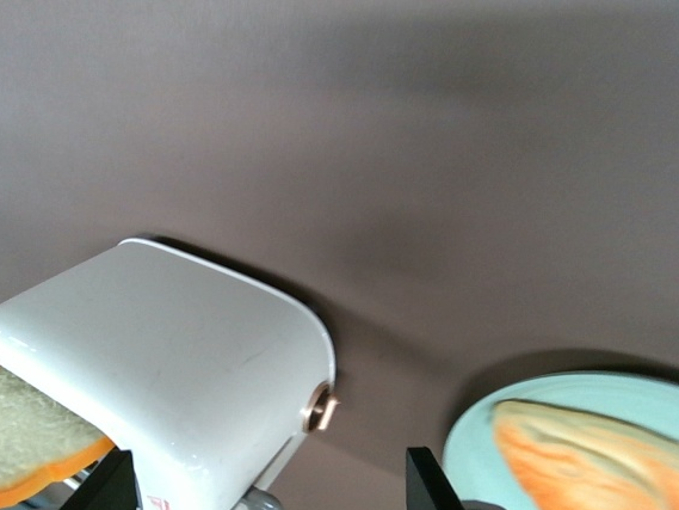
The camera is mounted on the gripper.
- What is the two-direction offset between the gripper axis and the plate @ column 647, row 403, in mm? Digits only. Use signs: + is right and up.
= [202, -24]
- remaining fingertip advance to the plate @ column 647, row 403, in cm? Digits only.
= 9.9
